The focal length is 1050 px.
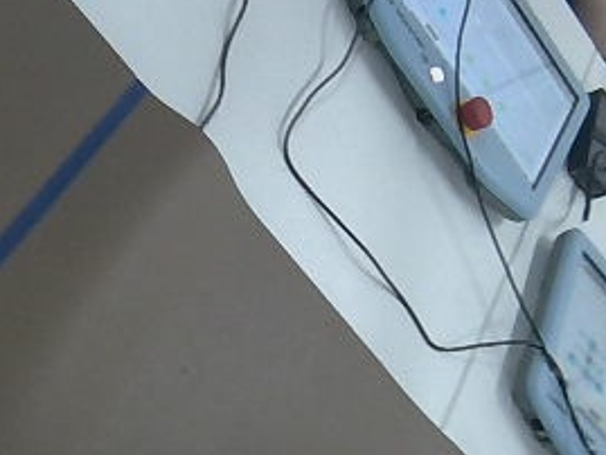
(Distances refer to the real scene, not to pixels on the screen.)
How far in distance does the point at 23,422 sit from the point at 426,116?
567 mm

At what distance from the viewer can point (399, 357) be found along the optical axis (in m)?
0.859

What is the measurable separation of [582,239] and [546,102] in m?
0.142

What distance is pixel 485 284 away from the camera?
973 mm

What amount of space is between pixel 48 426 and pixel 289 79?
1.435 ft

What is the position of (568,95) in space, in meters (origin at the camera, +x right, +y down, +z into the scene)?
(0.270, -0.133, 1.112)

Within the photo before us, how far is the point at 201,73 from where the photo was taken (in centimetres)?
78.3

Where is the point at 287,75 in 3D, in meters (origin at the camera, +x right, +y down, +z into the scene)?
(-0.013, -0.121, 0.852)

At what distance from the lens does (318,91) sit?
87.7cm

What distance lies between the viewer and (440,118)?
3.087ft

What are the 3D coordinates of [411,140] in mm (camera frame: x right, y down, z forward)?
(95, -76, 950)

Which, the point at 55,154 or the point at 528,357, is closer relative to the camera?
the point at 55,154

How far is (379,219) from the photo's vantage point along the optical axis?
0.887m

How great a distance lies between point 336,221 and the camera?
848mm

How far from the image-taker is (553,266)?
1.033 m

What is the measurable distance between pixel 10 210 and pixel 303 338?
20.3 centimetres

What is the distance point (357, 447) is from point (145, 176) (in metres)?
0.210

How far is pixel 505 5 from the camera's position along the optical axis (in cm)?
107.5

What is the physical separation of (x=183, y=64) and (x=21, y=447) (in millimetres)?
374
